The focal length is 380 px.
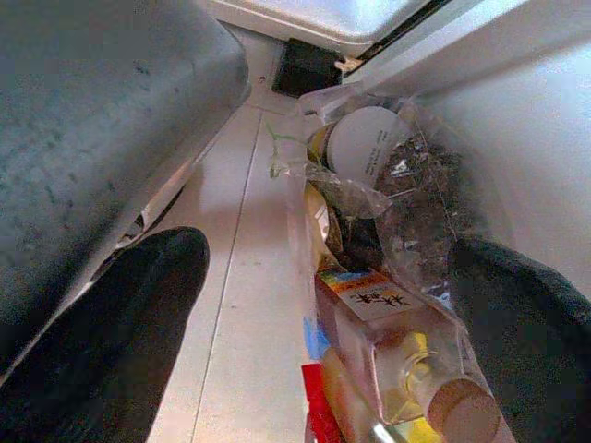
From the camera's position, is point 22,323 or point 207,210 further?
point 207,210

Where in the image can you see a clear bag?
(386, 197)

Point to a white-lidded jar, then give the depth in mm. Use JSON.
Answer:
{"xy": [362, 143], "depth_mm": 311}

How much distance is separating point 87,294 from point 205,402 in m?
0.551

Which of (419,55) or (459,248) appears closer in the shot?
(459,248)

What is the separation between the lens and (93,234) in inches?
2.92

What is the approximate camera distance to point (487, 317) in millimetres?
82

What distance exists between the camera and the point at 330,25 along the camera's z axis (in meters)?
0.457

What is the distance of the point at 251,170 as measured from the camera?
53.7 centimetres

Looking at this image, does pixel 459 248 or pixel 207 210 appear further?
pixel 207 210

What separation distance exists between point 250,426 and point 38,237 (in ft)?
1.934

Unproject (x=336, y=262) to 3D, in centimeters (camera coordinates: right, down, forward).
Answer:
(3.3, 3.7, 30.4)

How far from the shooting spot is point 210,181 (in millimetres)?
531

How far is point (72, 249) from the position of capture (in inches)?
2.72

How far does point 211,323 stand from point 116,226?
0.492 m

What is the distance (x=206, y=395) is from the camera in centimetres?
54.5

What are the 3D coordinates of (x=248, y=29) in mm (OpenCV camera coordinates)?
(-60, -239, 477)

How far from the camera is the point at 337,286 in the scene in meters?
0.270

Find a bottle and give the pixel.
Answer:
(407, 360)

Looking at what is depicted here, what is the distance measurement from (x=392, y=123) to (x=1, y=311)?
295mm
